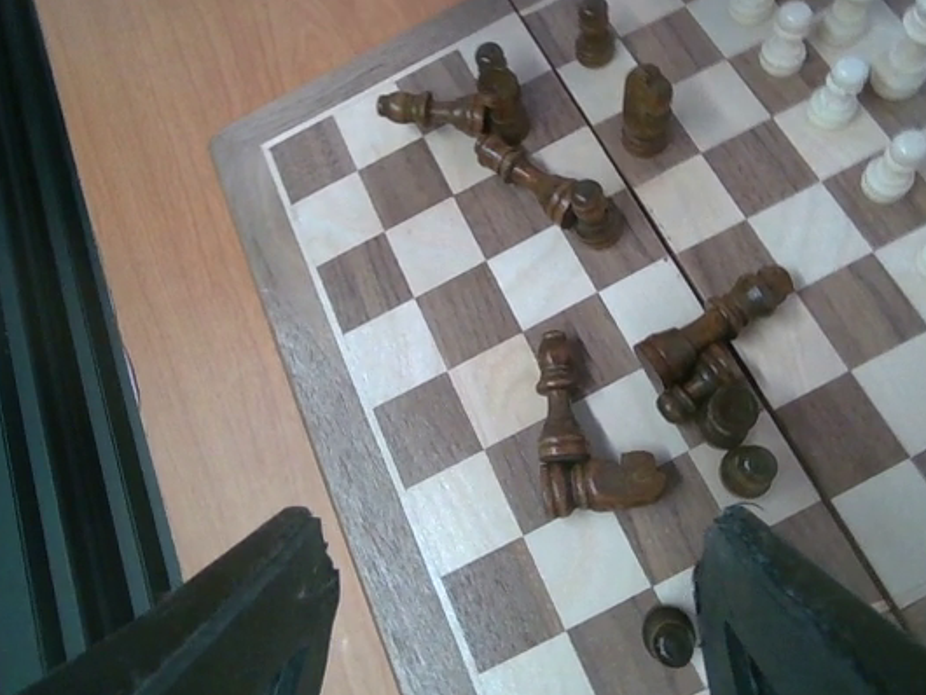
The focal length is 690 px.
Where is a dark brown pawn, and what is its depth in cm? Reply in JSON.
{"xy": [647, 105], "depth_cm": 22.7}
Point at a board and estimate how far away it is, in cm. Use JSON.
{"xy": [413, 276], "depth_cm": 25.5}
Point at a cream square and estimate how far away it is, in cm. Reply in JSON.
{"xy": [918, 385], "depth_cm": 21.3}
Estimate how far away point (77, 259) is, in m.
0.328
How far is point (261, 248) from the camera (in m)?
0.271
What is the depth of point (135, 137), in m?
0.331
